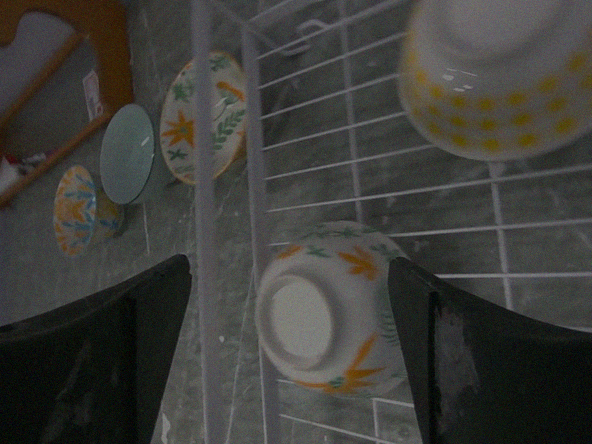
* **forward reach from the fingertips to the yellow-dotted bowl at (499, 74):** 70 mm
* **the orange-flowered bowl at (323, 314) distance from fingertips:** 60 mm
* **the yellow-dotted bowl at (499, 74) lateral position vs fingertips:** right 91 mm
